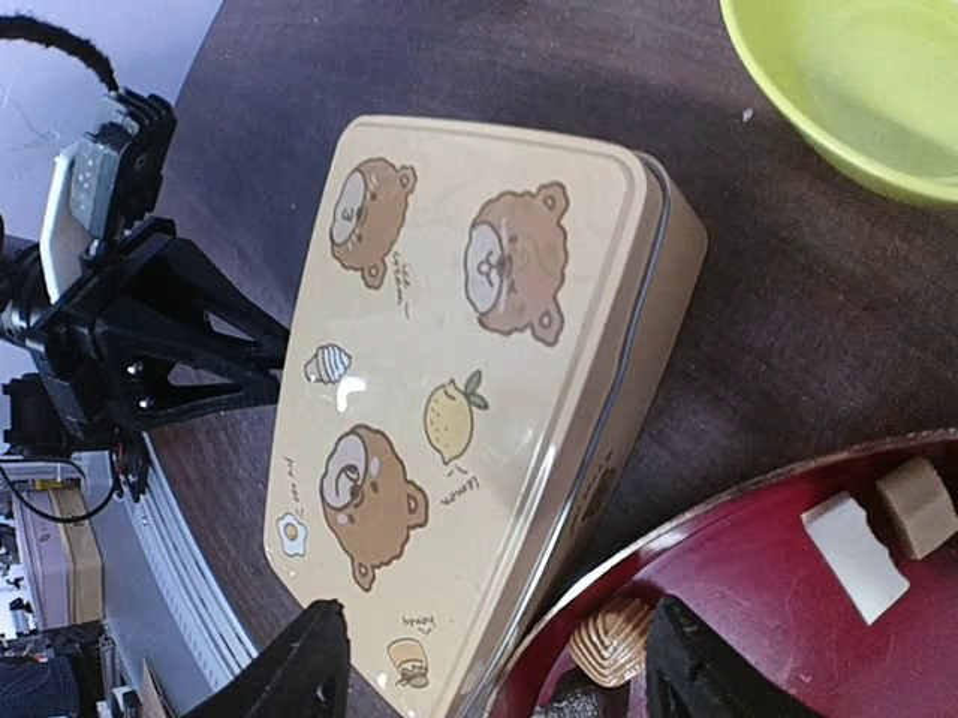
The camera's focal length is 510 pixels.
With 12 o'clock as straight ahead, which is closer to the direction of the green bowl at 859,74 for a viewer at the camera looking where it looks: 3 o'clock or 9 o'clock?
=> 3 o'clock
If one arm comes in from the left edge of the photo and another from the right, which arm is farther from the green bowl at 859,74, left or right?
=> left
